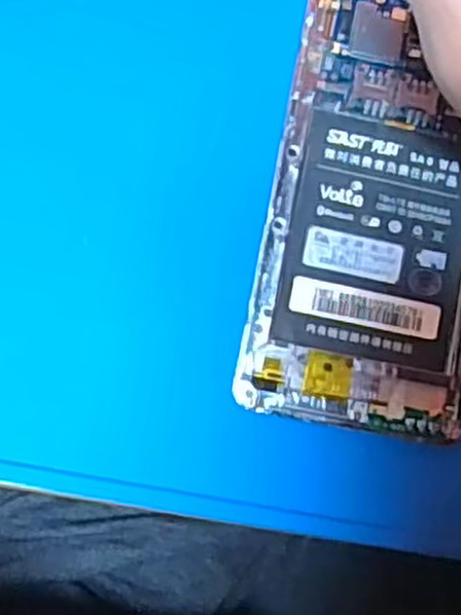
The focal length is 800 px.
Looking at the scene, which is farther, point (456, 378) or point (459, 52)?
point (456, 378)

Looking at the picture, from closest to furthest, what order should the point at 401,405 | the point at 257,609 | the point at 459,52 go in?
1. the point at 459,52
2. the point at 401,405
3. the point at 257,609

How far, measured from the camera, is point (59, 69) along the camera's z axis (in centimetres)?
25.3

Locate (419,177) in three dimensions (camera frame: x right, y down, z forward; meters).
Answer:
(0.059, -0.041, 0.247)

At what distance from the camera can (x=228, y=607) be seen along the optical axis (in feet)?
1.589

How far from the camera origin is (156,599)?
44.9cm

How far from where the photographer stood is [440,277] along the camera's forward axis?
0.243m

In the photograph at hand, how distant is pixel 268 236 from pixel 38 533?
29.0cm

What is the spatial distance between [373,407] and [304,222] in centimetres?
6.0

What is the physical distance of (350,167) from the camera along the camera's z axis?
247mm

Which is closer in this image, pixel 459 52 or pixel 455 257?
pixel 459 52

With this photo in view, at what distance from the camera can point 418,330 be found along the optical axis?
0.242 meters

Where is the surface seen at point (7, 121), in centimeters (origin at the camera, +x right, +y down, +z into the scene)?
(-6.8, -5.7, 25.0)

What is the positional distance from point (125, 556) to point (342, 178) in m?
0.278

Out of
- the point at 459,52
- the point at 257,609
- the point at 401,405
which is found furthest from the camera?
the point at 257,609

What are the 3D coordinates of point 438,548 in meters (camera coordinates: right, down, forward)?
(0.064, 0.074, 0.244)

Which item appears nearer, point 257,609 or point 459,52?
point 459,52

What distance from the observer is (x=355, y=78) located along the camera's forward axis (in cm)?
24.7

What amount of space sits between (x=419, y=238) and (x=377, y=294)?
0.073ft

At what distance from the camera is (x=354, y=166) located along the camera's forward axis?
0.247 meters

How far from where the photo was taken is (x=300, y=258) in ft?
0.792

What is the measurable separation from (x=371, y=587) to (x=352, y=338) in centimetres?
29.8

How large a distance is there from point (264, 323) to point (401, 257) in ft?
0.155
